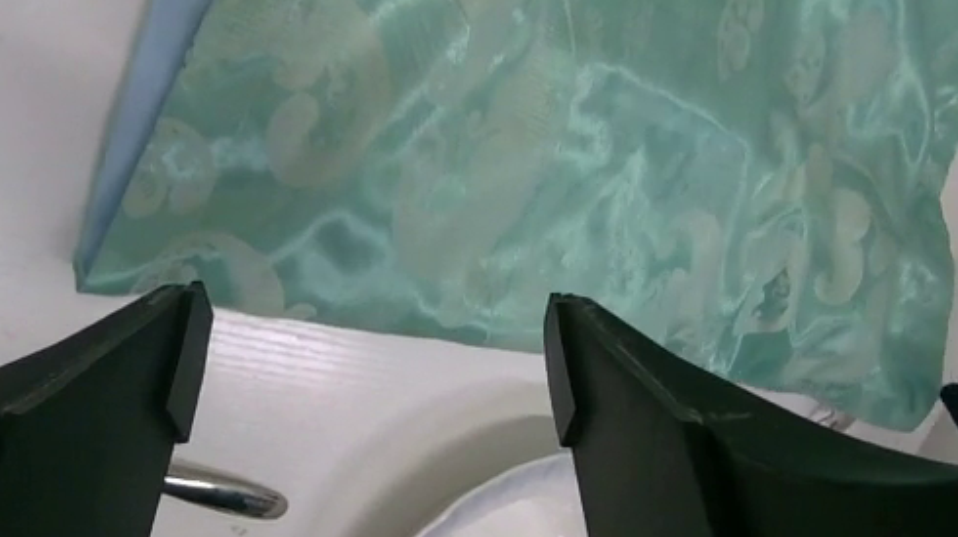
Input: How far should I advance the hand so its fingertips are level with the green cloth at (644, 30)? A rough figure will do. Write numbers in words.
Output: eight inches
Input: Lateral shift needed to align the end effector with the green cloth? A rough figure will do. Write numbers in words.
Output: right by four inches
